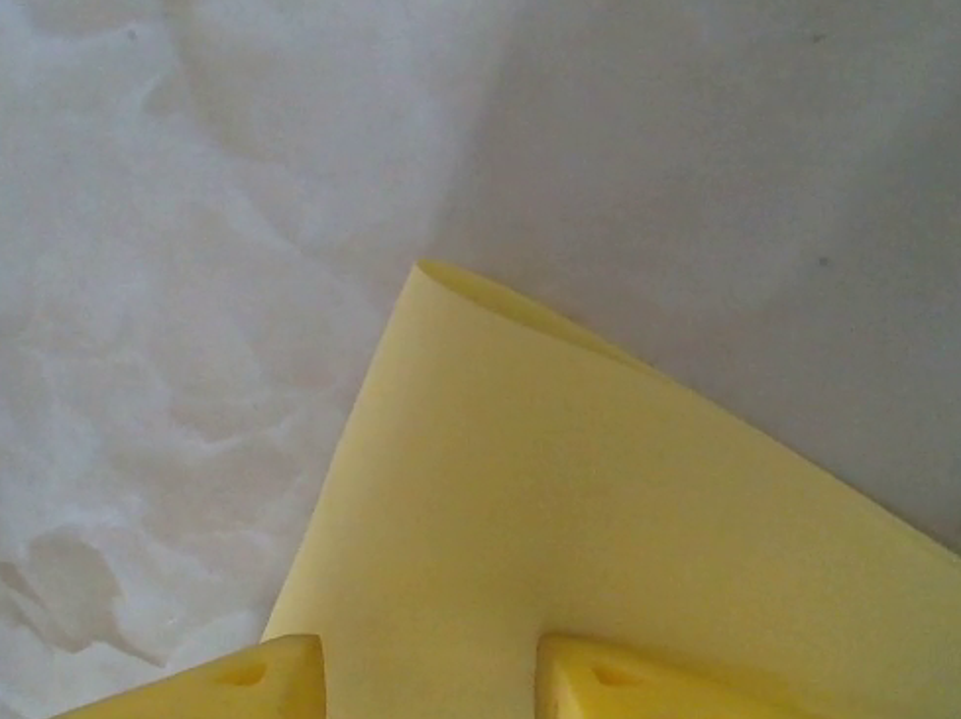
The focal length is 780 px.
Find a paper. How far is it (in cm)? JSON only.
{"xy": [529, 486], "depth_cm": 8.4}
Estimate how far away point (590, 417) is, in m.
0.079
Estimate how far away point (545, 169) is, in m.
0.073
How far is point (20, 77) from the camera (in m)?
0.102
